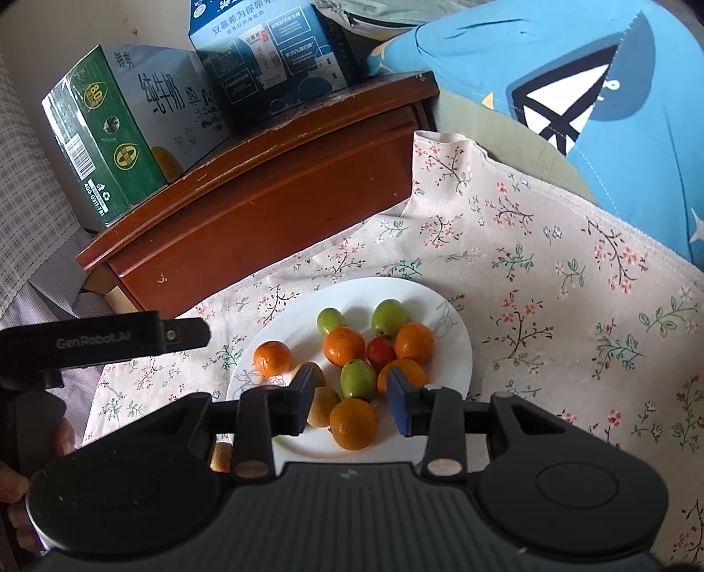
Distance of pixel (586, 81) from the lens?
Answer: 118 millimeters
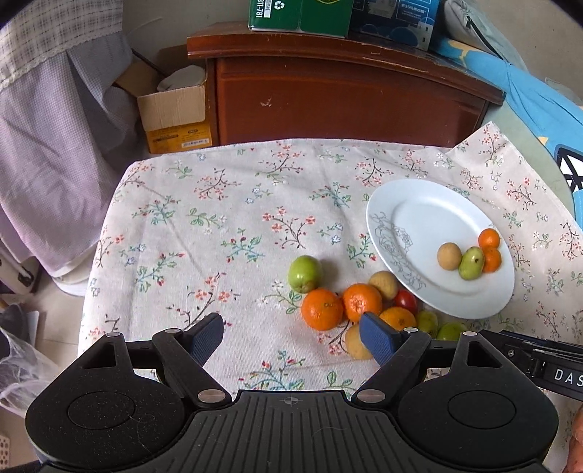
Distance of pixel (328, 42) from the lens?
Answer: 245 millimeters
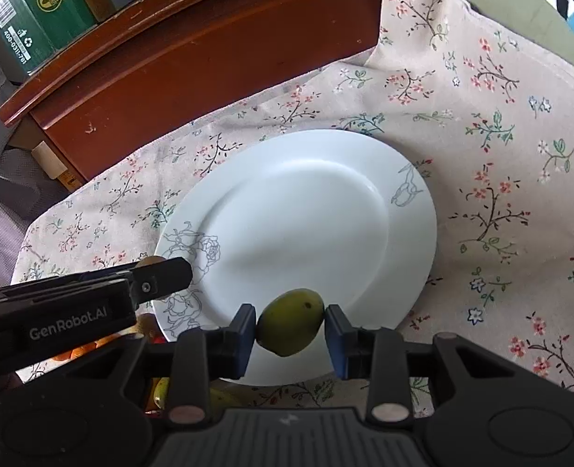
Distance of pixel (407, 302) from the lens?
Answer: 174 millimeters
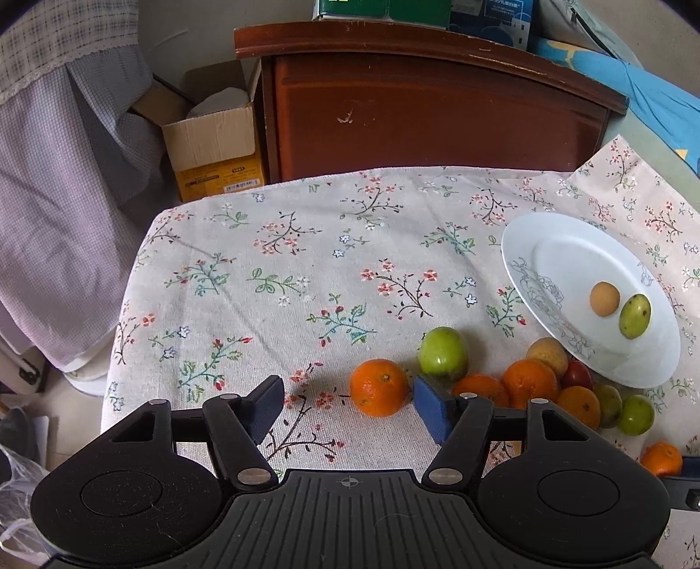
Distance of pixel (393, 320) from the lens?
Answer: 211 millimeters
